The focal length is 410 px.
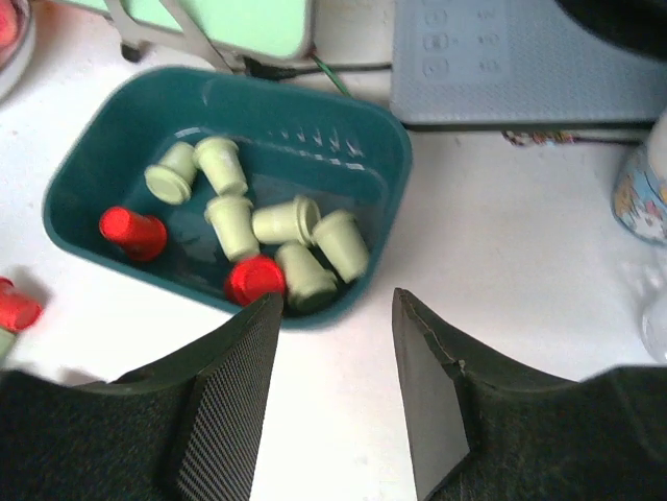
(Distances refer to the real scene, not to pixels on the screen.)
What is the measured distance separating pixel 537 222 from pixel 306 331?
0.605 ft

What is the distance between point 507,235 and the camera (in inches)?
11.67

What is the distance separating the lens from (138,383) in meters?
0.068

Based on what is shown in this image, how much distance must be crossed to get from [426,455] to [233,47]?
34.7 cm

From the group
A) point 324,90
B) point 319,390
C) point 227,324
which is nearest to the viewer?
point 227,324

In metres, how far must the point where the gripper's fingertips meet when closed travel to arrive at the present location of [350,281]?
0.135

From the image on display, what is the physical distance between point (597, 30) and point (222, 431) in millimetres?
350

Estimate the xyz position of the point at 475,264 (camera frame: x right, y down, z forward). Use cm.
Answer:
(9.9, 0.8, 29.2)

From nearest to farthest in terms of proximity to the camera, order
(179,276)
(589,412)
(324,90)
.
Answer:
(589,412) < (179,276) < (324,90)

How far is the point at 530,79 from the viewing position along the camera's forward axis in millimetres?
285

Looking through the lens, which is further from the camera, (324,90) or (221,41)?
(324,90)

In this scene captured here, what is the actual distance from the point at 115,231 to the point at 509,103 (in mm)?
294

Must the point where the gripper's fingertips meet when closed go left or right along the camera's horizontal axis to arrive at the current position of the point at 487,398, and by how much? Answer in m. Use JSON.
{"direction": "right", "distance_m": 0.026}

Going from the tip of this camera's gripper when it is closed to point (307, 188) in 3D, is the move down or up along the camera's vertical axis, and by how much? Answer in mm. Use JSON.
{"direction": "up", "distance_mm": 70}

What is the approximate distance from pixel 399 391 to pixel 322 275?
3.60 inches

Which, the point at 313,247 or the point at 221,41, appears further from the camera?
the point at 221,41

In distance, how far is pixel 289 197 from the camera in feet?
1.088

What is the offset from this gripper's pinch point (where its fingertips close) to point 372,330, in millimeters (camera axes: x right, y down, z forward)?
(31, 35, 135)

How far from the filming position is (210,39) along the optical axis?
346mm

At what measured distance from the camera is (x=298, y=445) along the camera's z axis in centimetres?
26.3

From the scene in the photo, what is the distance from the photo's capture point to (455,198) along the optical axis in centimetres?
31.3

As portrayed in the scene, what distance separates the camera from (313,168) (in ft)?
1.110

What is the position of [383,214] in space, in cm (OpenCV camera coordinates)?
(3.5, -2.9, 31.1)

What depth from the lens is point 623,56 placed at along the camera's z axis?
0.915 feet

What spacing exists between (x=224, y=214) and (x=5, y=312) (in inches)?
7.22

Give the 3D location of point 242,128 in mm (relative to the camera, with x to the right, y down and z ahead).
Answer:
(-81, -106, 349)

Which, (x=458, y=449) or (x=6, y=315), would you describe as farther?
(x=6, y=315)
